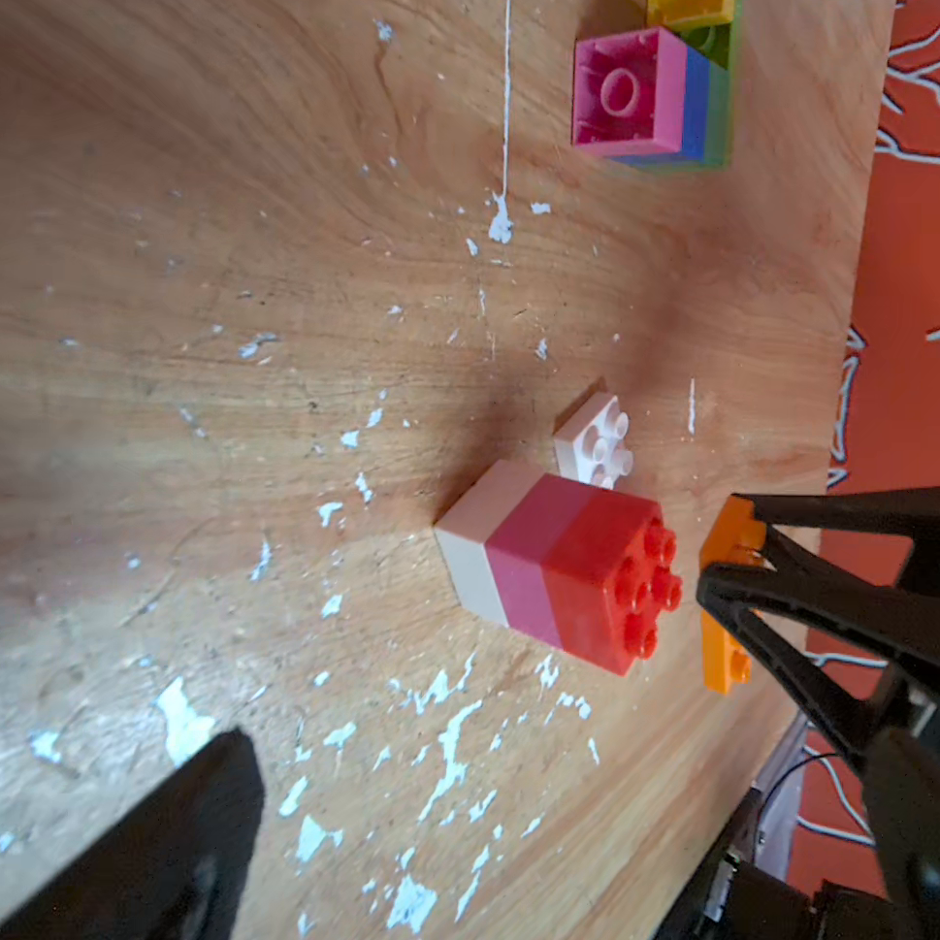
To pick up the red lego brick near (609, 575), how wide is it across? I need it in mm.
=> My estimate is 37 mm.
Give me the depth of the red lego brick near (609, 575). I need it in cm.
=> It's roughly 15.8 cm from the lens.
